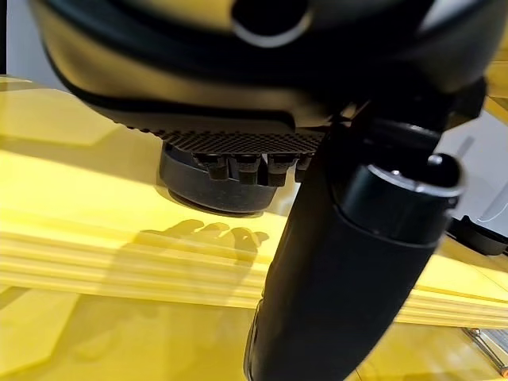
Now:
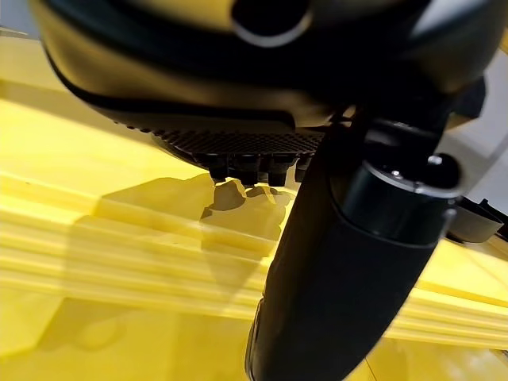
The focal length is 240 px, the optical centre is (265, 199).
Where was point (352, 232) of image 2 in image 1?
on the gripper
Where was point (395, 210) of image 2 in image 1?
on the gripper
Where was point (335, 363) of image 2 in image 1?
on the gripper
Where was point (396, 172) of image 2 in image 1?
on the gripper
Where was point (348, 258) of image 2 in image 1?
on the gripper
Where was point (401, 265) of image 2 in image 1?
on the gripper
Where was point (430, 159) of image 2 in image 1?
on the gripper
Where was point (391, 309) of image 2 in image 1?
on the gripper
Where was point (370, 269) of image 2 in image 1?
on the gripper
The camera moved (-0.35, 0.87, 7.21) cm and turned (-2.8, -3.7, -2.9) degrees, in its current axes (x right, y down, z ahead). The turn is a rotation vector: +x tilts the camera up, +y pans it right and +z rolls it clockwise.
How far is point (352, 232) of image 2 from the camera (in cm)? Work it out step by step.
Match in image 1: it moves with the camera, so can't triangulate
Depth: about 6.2 cm
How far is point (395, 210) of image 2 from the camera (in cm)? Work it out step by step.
Match in image 1: it moves with the camera, so can't triangulate
Depth: about 5.8 cm
